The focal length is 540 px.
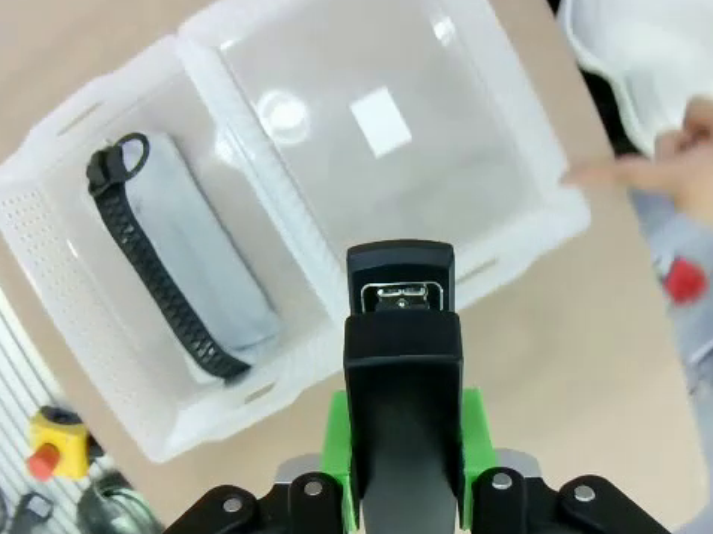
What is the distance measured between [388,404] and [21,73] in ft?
1.620

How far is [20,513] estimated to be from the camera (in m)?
0.642

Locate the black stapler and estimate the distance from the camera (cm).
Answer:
(403, 424), 11.6 cm

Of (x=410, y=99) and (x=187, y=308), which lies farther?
(x=410, y=99)

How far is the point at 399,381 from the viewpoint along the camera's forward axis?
0.371ft

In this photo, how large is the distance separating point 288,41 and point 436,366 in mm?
392

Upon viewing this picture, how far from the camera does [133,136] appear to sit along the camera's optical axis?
0.372 metres

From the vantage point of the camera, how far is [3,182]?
38.0 cm

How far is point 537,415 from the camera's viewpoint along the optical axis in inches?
20.67

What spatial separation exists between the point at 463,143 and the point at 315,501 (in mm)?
403

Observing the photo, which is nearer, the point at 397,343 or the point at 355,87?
the point at 397,343

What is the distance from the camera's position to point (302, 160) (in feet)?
1.490

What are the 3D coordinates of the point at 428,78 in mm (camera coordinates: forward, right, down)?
(443, 60, -162)

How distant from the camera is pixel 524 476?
102 millimetres

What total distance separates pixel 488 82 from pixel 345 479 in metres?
0.408

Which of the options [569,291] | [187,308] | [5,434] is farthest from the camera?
[5,434]

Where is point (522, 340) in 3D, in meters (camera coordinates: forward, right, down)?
(0.505, 0.161, 0.072)

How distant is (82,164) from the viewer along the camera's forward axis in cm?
44.4
